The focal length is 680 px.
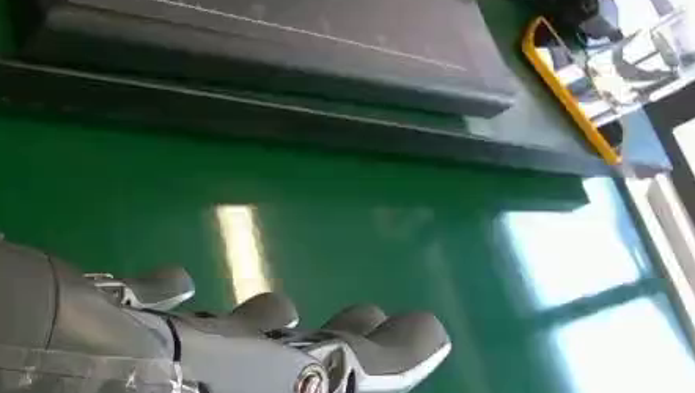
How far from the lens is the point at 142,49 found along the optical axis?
30.8 centimetres

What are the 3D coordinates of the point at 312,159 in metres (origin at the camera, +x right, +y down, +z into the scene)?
(-0.027, -0.028, 0.499)

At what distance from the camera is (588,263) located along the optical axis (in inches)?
29.39

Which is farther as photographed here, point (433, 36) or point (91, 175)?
point (433, 36)

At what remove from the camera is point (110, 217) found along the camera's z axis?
36.3 cm

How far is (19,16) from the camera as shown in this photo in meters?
0.287

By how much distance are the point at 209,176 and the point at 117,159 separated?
0.065 metres

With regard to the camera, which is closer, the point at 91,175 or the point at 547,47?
the point at 91,175

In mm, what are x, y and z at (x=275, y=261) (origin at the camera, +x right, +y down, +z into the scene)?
(-47, 41, 438)

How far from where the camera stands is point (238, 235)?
423 mm

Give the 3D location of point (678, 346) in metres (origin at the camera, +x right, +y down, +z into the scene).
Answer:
(0.362, 0.163, 0.812)

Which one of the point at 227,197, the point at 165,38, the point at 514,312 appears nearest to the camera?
the point at 165,38

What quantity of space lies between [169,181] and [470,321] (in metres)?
0.278

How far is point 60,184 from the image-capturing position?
0.349 metres

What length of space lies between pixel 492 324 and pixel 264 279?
235mm

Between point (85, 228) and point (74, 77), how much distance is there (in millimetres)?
85

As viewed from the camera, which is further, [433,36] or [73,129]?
[433,36]

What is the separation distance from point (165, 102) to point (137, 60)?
0.139ft

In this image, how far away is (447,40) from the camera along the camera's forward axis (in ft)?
1.635

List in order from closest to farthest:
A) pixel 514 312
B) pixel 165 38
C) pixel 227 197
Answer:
pixel 165 38
pixel 227 197
pixel 514 312

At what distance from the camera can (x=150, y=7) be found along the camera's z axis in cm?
30.3

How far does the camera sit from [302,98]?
415 mm

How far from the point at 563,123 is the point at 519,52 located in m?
0.081
